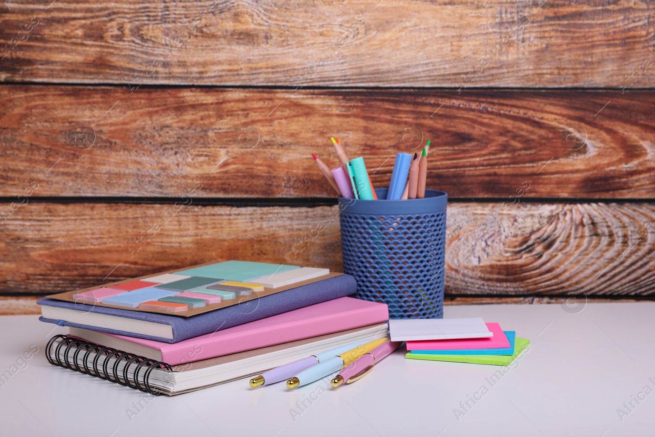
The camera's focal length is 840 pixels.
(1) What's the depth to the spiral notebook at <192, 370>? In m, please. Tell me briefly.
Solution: The depth is 0.507 m.
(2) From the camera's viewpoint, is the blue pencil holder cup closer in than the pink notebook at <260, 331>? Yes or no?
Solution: No
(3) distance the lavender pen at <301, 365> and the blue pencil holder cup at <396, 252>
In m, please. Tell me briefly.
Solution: Close to 0.134 m.
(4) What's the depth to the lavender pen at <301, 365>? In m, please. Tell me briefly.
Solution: Close to 0.528 m.
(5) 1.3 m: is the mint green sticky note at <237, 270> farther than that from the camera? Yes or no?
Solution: No
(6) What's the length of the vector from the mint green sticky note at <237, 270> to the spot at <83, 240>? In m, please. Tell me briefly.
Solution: Around 0.159 m, point to point.
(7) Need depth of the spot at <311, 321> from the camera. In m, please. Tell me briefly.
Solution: It's 0.556 m away.
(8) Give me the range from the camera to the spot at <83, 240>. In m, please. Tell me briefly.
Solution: Estimated at 0.704 m.
